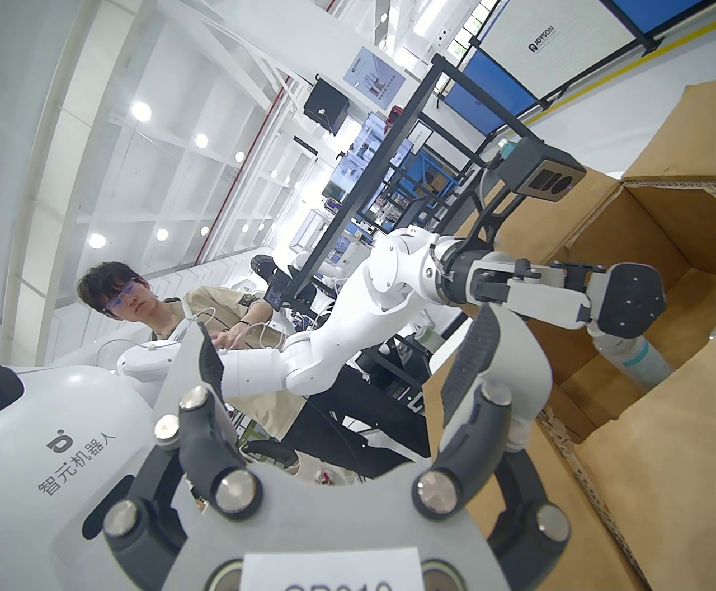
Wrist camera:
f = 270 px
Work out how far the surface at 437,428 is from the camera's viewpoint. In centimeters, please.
31.3 centimeters
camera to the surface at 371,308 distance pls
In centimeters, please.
38.4 centimeters
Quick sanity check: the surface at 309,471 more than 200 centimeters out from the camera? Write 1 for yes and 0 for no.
0
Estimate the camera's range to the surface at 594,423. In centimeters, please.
30.4 centimeters
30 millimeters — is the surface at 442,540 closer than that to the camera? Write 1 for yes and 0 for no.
0
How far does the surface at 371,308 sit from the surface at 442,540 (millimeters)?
334 millimeters
